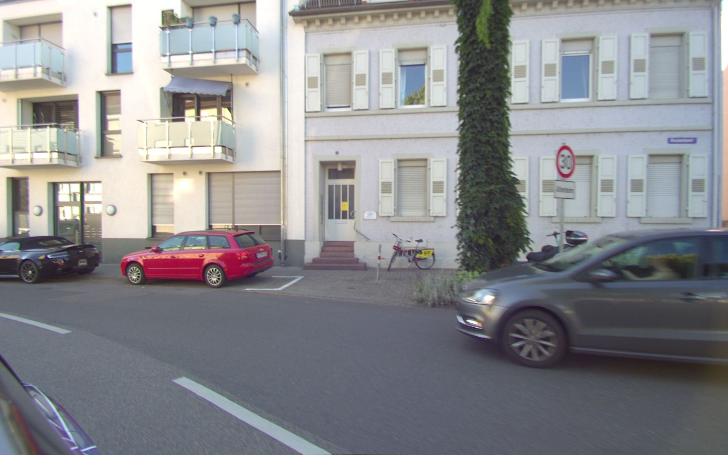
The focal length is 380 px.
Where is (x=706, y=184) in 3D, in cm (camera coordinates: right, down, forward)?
(1036, -121, 1125)

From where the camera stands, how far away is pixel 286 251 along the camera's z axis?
13.1 metres

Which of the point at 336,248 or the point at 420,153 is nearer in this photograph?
the point at 420,153

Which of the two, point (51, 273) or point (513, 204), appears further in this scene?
point (51, 273)

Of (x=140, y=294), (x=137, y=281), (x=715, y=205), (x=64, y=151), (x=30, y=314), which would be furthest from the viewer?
(x=64, y=151)

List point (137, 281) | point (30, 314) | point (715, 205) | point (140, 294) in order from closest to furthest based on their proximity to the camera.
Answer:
point (30, 314)
point (140, 294)
point (137, 281)
point (715, 205)

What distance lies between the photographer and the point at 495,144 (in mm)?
7225

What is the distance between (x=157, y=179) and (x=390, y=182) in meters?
8.75

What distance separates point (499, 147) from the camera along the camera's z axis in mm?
7326

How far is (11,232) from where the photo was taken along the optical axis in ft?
50.2

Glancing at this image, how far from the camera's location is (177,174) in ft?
45.4

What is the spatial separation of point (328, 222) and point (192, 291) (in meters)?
5.23

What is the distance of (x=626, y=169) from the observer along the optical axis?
11.6 meters

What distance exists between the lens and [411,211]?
41.8 feet

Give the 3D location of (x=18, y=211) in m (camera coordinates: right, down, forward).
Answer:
(-13.95, -0.57, 15.53)

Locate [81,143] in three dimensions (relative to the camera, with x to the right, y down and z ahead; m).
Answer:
(-10.59, -3.06, 14.49)

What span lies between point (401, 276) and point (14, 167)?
14570mm

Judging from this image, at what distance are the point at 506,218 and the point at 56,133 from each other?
50.4ft

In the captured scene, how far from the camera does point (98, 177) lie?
14408 mm

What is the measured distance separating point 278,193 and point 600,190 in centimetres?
1044

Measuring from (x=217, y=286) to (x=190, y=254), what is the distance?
1.19 meters

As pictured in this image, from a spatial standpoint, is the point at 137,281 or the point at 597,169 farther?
the point at 597,169

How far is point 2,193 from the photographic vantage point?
15129mm
